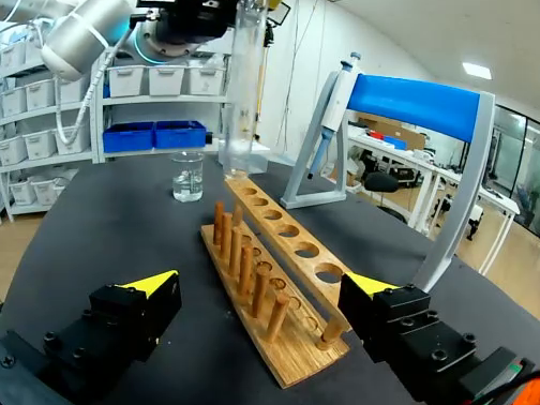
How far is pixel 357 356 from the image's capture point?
167 millimetres

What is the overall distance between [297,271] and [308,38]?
302.5 cm

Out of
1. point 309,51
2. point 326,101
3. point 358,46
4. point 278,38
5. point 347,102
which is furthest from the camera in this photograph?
point 358,46

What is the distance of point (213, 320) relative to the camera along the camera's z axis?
0.19m

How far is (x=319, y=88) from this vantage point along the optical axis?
2.67 m

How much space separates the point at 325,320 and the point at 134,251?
25.3 centimetres

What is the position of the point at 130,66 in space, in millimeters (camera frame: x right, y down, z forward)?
(-991, -963, 1167)

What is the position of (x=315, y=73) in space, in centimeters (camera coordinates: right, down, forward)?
(60.4, -166.3, 254.6)

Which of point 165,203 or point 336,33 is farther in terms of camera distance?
point 336,33

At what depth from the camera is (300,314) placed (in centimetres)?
19.9

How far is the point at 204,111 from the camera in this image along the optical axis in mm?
2131

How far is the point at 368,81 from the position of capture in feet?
0.98

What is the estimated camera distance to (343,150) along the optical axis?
0.44 meters

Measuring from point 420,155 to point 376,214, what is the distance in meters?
1.47

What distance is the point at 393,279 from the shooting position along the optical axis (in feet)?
0.89

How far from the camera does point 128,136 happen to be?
139.9 cm

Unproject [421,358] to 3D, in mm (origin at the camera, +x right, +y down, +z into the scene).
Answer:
(44, 45, 42)

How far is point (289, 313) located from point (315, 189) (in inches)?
15.08

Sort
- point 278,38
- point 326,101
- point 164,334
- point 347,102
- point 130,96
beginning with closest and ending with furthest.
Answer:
point 164,334
point 347,102
point 326,101
point 130,96
point 278,38

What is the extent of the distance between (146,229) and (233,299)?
0.19 meters

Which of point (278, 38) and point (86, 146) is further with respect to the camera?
point (278, 38)

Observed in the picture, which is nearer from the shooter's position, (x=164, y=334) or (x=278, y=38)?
(x=164, y=334)

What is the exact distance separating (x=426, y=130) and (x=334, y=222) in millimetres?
5797
